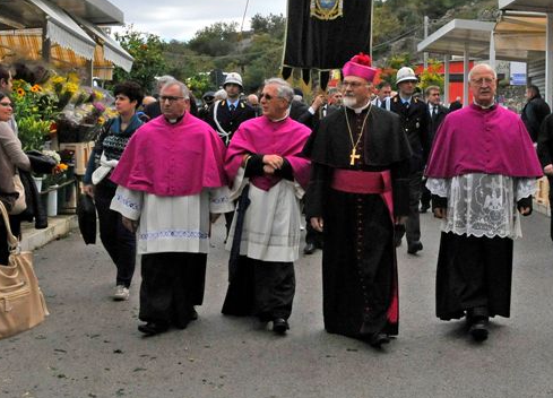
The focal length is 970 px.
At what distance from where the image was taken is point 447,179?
7.38 m

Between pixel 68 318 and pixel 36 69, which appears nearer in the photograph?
pixel 68 318

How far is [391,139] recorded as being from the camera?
715cm

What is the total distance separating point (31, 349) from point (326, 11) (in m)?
9.64

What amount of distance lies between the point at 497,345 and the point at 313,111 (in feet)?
21.4

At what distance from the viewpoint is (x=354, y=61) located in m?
7.60

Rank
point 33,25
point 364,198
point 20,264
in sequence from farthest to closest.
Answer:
point 33,25 > point 364,198 > point 20,264

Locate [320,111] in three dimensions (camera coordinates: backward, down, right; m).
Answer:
(-12.89, -1.17, 0.59)

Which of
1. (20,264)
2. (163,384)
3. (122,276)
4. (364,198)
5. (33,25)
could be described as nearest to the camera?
(20,264)

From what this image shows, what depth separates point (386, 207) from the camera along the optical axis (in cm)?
716

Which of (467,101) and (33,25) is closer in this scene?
(467,101)

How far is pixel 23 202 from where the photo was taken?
187 inches

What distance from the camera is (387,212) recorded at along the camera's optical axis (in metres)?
7.16

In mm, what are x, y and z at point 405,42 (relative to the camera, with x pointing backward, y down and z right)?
(-72228, -11866, 9760)

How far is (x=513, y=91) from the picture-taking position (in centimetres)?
3576

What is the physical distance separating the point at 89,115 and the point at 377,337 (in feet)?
27.4

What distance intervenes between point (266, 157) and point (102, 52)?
39.5ft

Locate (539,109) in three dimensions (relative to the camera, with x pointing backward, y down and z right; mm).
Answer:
(-12098, -1146, 3364)

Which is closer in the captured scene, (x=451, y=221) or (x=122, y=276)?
(x=451, y=221)

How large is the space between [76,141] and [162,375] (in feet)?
26.4

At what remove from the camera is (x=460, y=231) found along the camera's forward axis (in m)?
7.19

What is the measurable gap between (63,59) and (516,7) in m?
9.58

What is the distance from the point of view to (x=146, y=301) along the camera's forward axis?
7296mm
